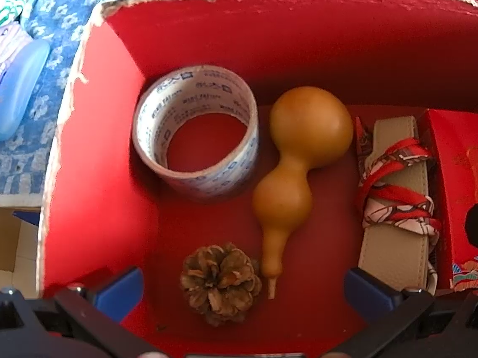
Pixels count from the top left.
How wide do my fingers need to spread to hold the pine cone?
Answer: roughly 1.9 inches
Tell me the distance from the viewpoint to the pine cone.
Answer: roughly 6.7 inches
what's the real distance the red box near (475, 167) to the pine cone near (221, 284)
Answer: roughly 7.4 inches
